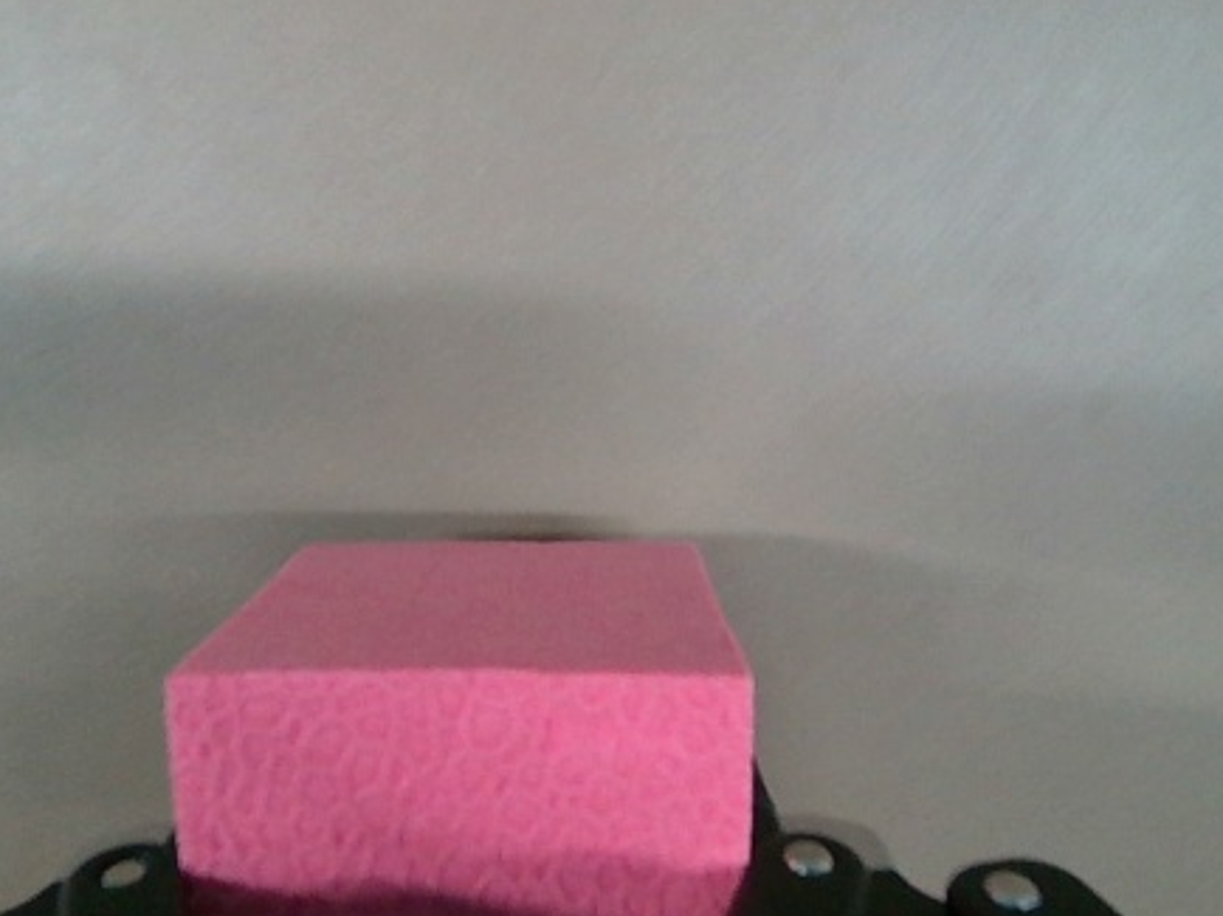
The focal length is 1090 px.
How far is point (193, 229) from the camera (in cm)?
19.6
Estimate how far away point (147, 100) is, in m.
0.194
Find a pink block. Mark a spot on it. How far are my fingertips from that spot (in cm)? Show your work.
Where the fingertips would meet: pixel (495, 748), depth ≈ 16.4 cm
Pink block: pixel (463, 756), depth ≈ 10.7 cm
Forward = object depth - fingertip depth = 10.7 - 16.4 = -5.7 cm
Right of the fingertips ≈ 0.1 cm
Down from the fingertips ≈ -2.0 cm
Straight-line distance = √(forward² + right² + down²) = √((-5.7)² + 0.1² + (-2.0)²) = 6.0 cm
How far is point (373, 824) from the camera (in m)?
0.108
